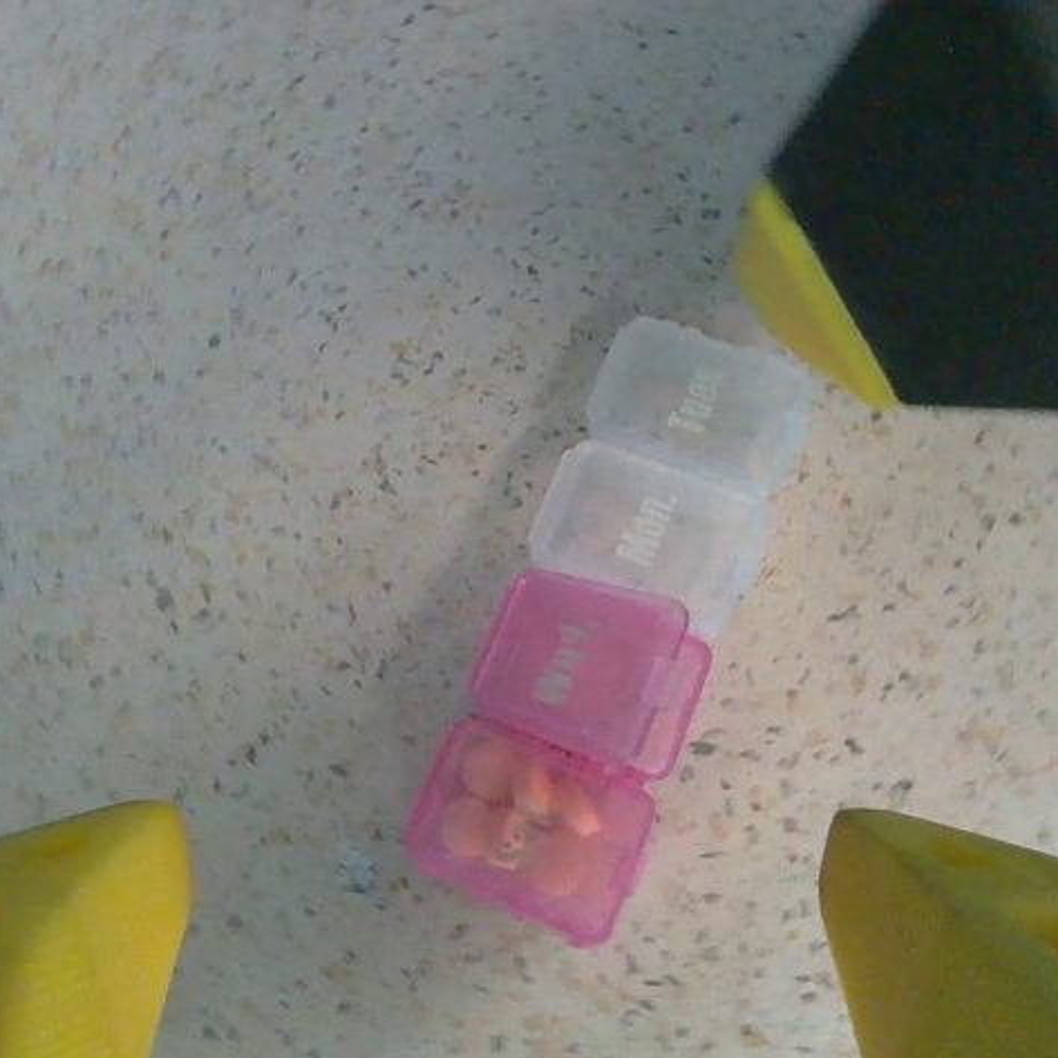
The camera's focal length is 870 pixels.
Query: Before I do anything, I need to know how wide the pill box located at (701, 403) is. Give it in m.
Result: 0.043 metres
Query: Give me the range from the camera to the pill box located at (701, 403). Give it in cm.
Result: 17.4 centimetres
